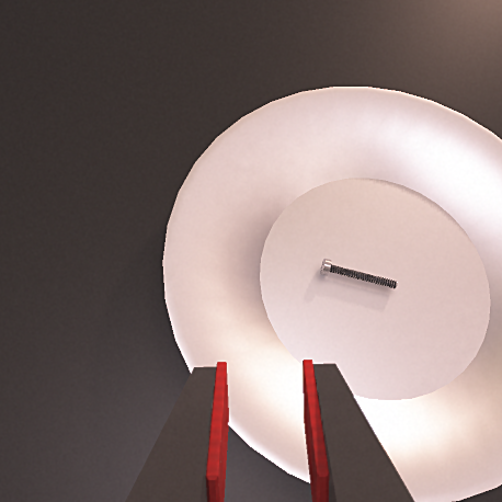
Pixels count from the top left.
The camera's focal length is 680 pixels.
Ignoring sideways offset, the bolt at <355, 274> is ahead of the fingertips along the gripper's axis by 119 millimetres.
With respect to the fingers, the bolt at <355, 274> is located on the right.
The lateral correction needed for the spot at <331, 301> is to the right.
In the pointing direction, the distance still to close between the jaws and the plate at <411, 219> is 142 millimetres.
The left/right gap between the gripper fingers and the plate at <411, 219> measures 56 millimetres to the right.
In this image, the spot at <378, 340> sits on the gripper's right.
